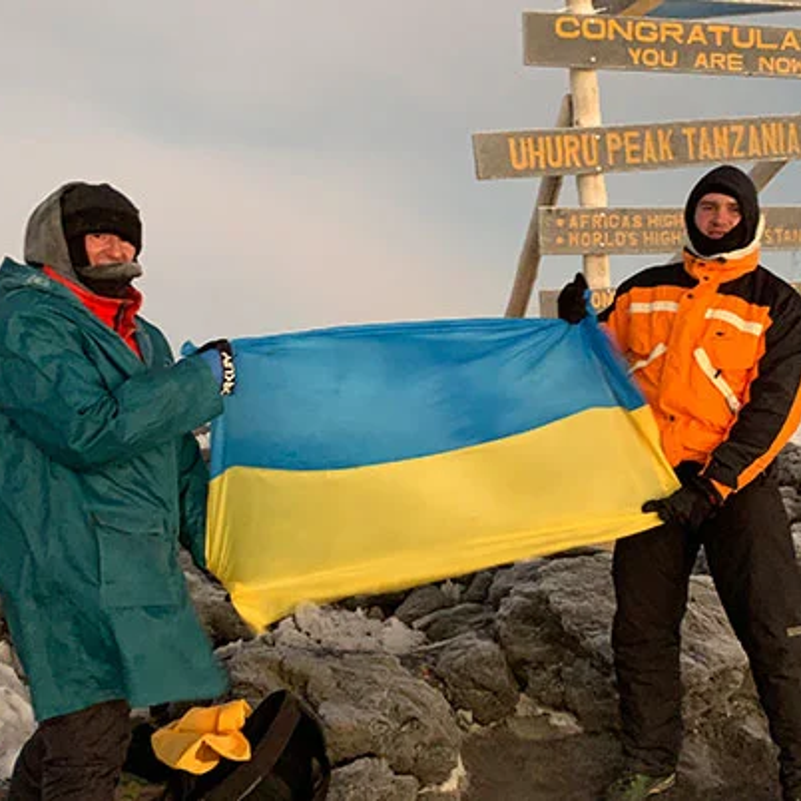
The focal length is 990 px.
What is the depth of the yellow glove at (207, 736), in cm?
305.5
